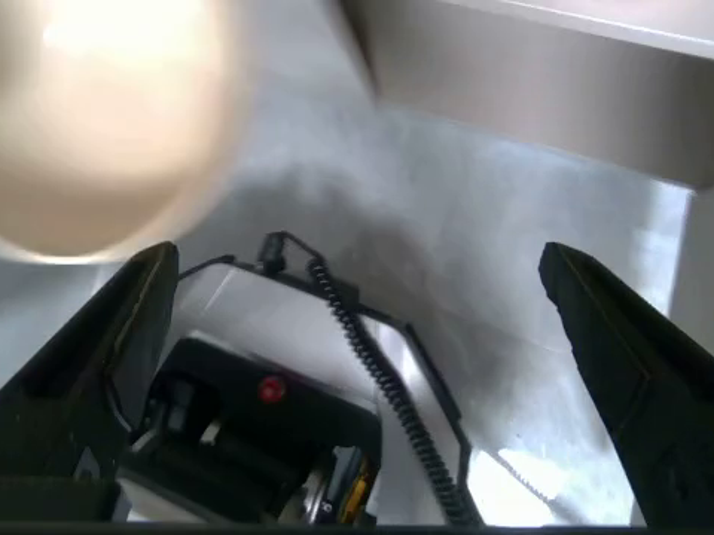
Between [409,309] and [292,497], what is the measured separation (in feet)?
1.200

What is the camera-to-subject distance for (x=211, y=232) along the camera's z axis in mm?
827

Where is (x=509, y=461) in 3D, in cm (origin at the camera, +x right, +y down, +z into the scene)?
(23.2, 29.7, 76.0)

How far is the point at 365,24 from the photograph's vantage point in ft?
2.094

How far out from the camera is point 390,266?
77.1cm

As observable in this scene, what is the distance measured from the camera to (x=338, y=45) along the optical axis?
45.1 cm

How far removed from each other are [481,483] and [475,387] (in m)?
0.154

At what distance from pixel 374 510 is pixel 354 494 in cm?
9.9

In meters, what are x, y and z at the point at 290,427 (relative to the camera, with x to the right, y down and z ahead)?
(-0.078, 0.186, 0.564)

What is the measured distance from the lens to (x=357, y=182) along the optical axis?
2.538ft

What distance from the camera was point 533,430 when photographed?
745 millimetres

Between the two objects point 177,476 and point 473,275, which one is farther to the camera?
point 473,275

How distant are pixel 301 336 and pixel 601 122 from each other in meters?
0.436

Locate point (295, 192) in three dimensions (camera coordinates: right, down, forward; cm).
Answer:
(-10.2, -12.3, 79.4)

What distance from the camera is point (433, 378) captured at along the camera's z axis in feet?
1.767

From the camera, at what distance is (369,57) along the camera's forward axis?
0.644 m

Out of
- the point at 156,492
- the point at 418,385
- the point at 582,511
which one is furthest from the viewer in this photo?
the point at 582,511

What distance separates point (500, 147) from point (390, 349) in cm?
37.9

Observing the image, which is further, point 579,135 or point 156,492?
point 579,135

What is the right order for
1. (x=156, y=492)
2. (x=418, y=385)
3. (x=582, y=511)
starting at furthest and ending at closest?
(x=582, y=511) > (x=418, y=385) > (x=156, y=492)

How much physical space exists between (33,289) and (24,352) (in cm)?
12.8

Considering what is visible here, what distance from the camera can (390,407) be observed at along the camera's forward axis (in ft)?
1.716

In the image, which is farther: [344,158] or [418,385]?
[344,158]
